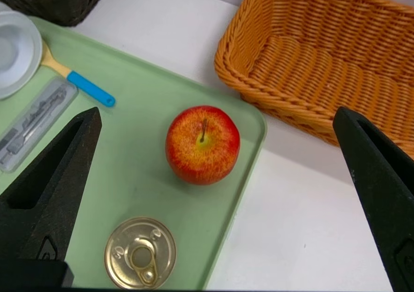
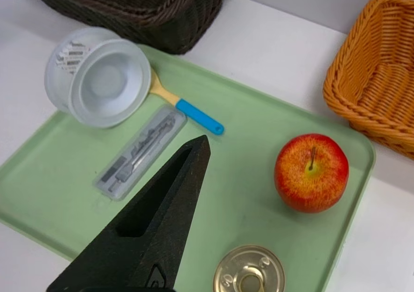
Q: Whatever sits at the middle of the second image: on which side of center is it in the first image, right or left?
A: left
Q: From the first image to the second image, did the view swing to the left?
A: yes
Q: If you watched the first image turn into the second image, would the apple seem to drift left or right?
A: right
